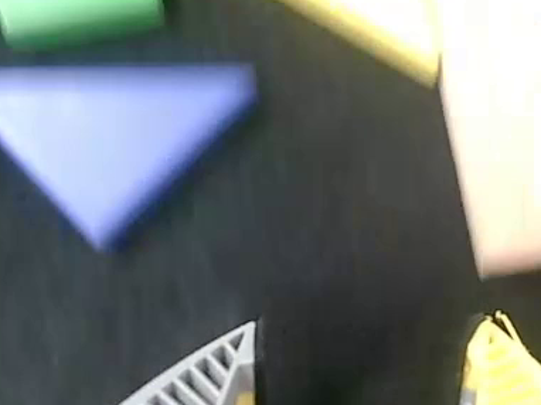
depth of the purple triangle at (101, 139) (cm): 14.3
the surface at (315, 46)–the purple triangle at (101, 139) distance (cm): 5.4
the surface at (373, 350) distance to camera (cm): 14.0
the surface at (300, 51) distance from lens (cm): 15.6
the surface at (367, 97) camera range (cm): 15.2
distance the surface at (136, 3) to the surface at (367, 97) (cm): 5.6
the surface at (407, 74) camera distance (cm): 15.1
